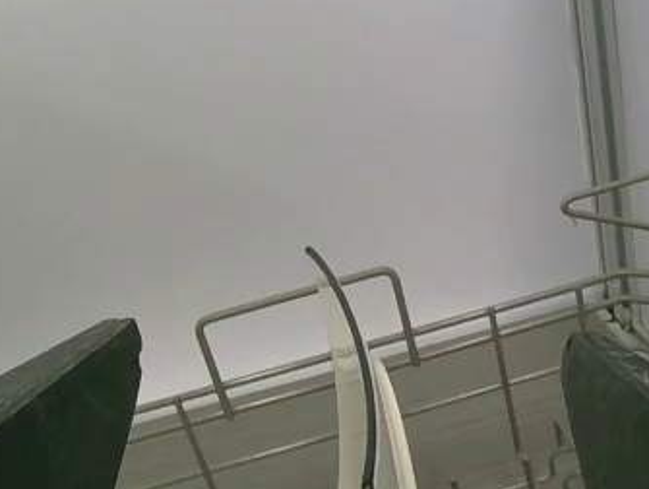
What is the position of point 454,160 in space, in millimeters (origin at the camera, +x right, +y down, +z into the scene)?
(129, -83, 747)

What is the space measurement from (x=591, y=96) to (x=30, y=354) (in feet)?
2.019

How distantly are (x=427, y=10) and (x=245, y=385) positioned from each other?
40.1 cm

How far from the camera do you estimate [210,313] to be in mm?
791

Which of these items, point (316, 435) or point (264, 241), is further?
point (264, 241)

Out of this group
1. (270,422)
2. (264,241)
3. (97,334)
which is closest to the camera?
(97,334)

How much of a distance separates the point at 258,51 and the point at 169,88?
0.088m

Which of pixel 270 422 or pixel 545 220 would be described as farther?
pixel 545 220

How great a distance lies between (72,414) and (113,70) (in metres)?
0.621

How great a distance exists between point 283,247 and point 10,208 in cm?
26.3

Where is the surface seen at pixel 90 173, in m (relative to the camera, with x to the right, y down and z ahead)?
(-0.220, -0.067, 0.727)

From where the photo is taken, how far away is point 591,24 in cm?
67.2

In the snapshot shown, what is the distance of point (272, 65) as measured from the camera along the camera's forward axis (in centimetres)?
70.0

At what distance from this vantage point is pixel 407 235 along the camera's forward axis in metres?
0.774

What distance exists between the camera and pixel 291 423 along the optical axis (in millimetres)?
703

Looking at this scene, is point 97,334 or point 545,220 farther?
point 545,220

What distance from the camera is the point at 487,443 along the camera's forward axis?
24.00 inches

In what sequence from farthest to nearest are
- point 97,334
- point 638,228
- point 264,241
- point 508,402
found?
1. point 264,241
2. point 638,228
3. point 508,402
4. point 97,334

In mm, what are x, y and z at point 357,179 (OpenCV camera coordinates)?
(33, -64, 748)

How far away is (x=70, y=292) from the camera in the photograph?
30.37 inches

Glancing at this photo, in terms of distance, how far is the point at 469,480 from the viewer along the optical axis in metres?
0.575

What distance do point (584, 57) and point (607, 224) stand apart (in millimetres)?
171

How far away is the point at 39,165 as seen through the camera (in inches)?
28.39
